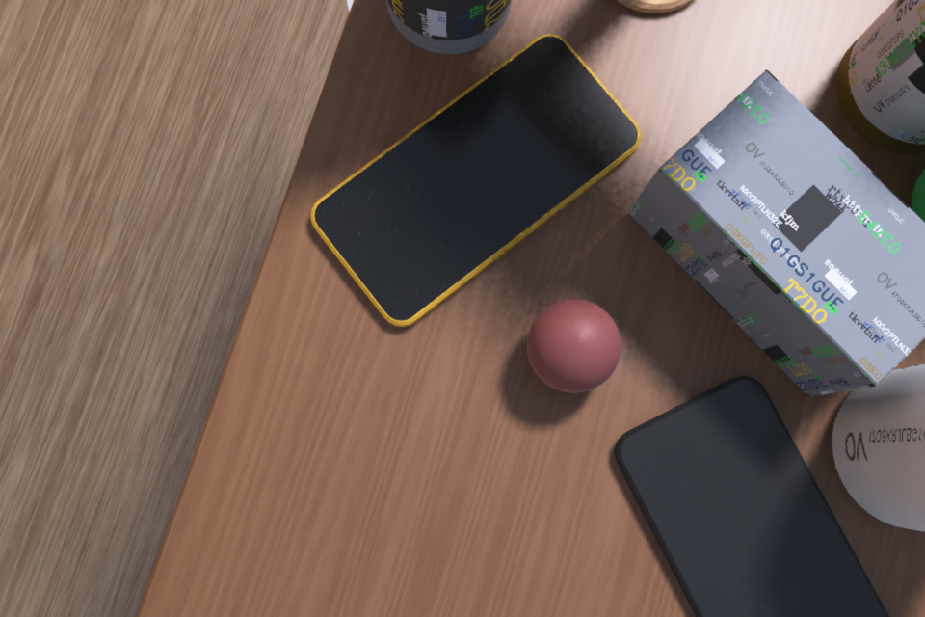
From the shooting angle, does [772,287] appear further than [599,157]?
No

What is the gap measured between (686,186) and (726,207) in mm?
19

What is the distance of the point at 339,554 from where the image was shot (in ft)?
1.338

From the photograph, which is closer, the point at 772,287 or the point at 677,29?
the point at 772,287

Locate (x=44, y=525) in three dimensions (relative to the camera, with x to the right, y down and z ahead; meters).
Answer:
(-0.401, 0.209, 0.846)

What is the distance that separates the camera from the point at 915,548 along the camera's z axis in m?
0.410

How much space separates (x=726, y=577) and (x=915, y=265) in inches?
6.26

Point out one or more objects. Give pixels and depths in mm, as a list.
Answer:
- box [793,240]: 361 mm
- phone [475,179]: 429 mm

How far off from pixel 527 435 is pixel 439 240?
0.334 ft

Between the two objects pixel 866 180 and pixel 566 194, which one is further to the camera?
pixel 566 194

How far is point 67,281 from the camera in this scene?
748 mm

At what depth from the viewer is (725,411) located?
412 millimetres

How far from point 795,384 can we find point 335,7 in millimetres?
1045

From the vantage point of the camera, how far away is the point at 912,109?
1.309ft

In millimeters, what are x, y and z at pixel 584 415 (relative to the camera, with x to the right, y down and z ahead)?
(58, 51, 419)

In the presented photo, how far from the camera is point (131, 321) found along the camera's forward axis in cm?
90.3

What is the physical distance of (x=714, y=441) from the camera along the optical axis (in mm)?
409

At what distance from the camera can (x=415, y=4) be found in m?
0.406
